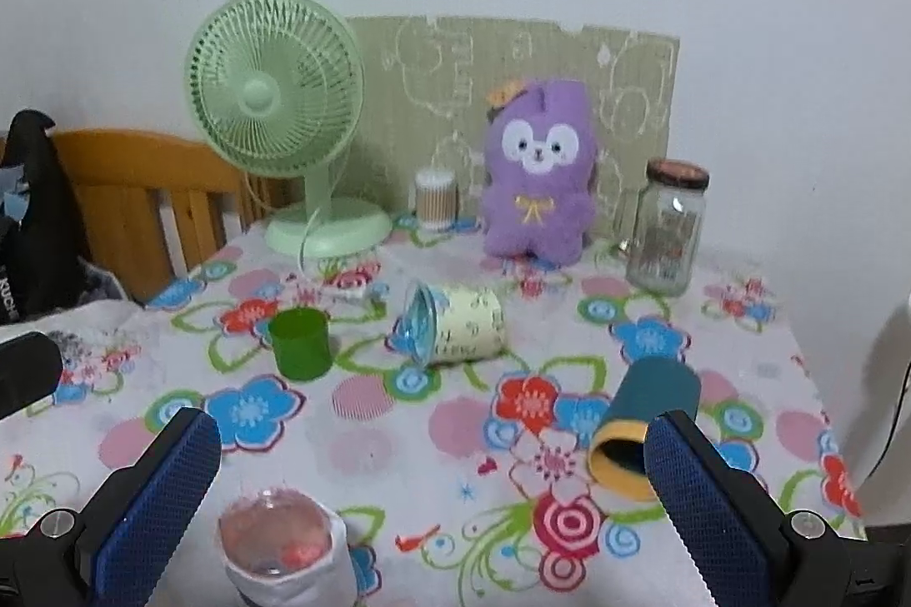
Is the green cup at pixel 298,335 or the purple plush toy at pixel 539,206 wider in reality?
the purple plush toy

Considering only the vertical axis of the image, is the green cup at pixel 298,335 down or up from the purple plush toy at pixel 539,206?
down

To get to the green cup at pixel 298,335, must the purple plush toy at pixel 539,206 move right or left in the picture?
left

